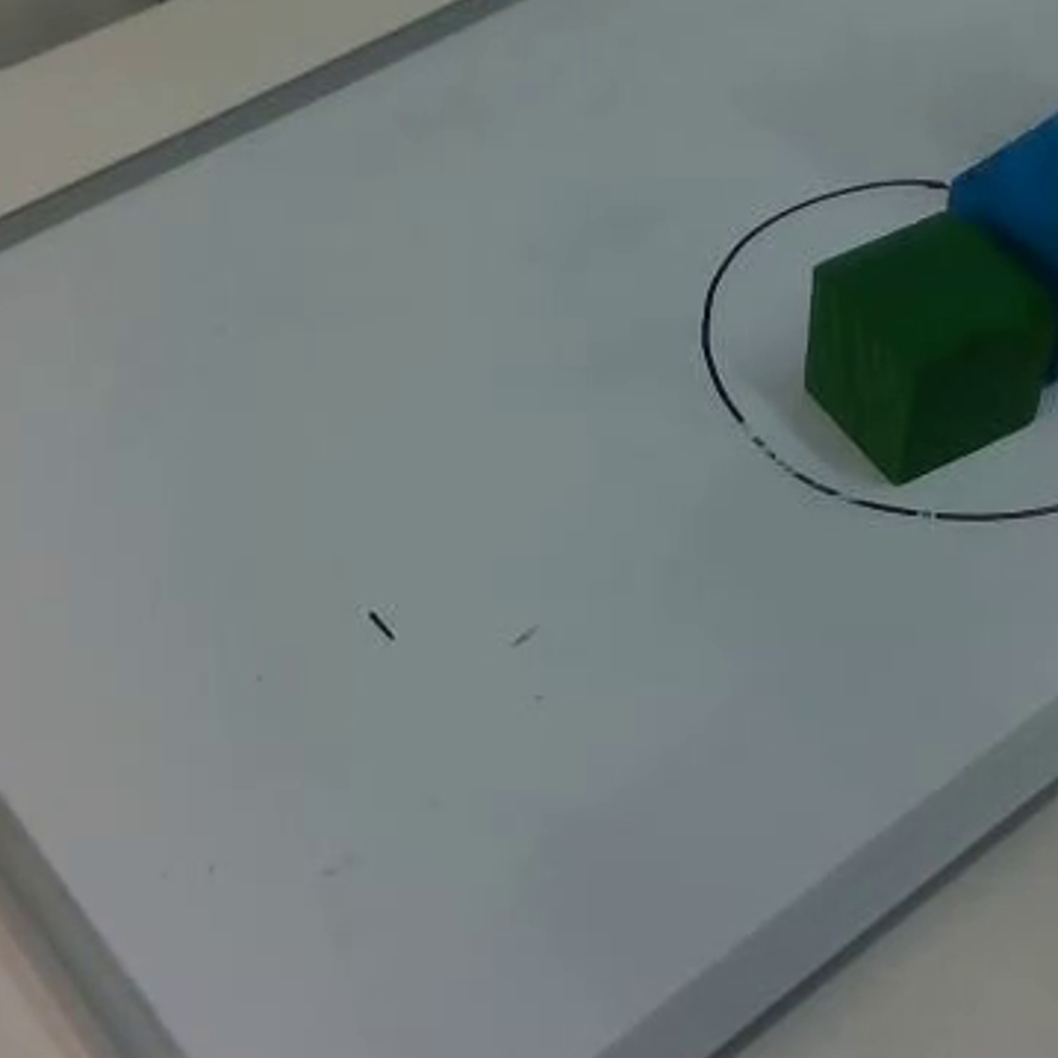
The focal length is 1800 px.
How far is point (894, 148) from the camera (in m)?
0.633
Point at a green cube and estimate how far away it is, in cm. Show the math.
Pixel: (929, 325)
Opposite edges: (814, 395), (1048, 289)
Span in the image = √((1048 - 814)² + (395 - 289)²) = 257 px
Actual span ≈ 7.3 cm
Depth = focal length · actual span / span in the image = 1800 · 7.3 / 257 = 51.1 cm
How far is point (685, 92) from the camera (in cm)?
66.1
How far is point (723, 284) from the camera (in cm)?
59.0
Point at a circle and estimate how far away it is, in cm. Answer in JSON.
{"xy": [1021, 511], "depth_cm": 51.9}
